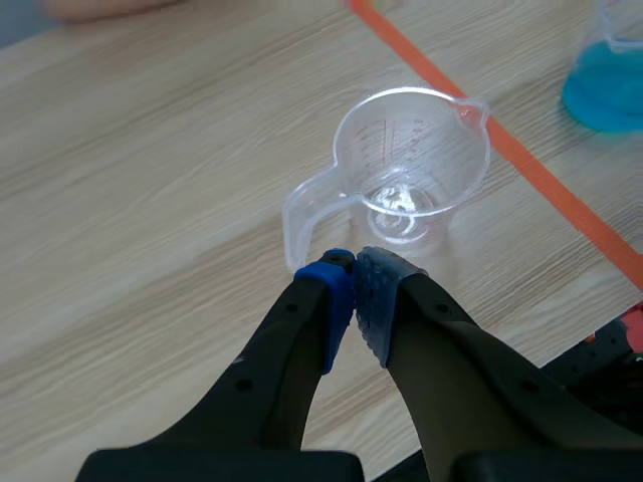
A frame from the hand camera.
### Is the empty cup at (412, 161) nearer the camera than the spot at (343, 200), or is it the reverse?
The spot at (343, 200)

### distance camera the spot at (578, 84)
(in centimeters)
31.7 cm

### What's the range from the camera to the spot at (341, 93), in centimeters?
38.1 cm

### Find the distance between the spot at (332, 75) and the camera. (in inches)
15.5 in

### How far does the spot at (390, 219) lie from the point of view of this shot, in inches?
12.3 in

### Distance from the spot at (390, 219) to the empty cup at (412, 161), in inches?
2.0 in

